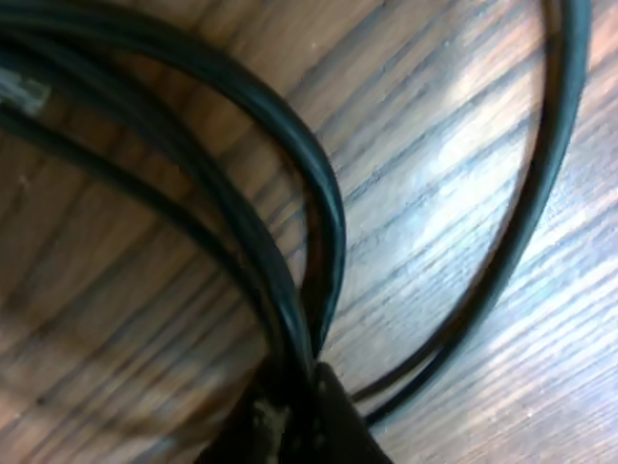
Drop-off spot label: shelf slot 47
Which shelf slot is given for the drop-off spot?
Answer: The drop-off spot is shelf slot 47.
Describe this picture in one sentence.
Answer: A blurry close-up shows several dark cables looping across a brown wood-grain surface, with bright light reflecting off the right side.
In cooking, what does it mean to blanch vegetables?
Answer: It means boiling them briefly and then cooling them quickly, usually in ice water.
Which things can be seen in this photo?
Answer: Dark cables and a wood-grain surface are in view, along with a small pale, shiny thing at the left edge.
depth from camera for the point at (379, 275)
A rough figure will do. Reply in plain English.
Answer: The depth is 9 cm.
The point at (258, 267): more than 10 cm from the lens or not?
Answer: no
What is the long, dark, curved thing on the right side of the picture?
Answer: A dark cable
